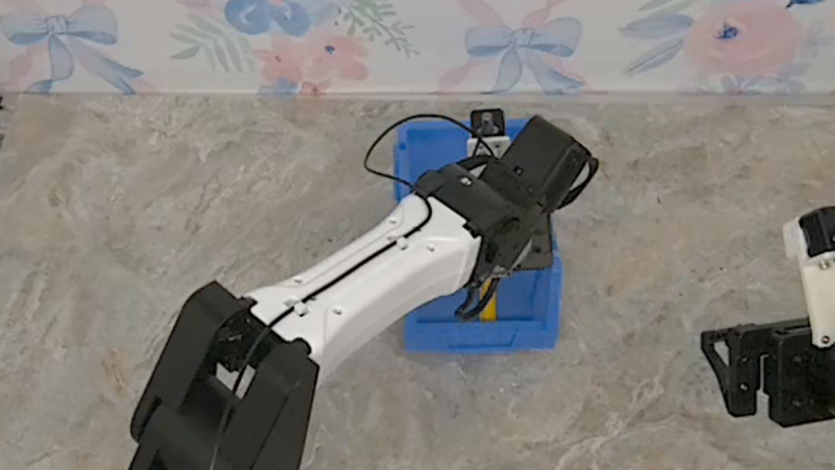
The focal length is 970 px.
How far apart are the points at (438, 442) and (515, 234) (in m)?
0.324
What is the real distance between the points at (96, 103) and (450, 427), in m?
0.618
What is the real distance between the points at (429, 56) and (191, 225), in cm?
36.6
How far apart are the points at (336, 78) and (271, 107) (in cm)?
9.1
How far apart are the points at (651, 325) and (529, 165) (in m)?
0.360
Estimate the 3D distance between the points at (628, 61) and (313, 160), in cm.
41.7
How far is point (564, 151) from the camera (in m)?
0.751
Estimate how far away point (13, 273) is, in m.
1.070
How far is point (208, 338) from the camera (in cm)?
56.5
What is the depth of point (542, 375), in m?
0.987
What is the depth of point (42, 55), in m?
1.210
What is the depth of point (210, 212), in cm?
111.6
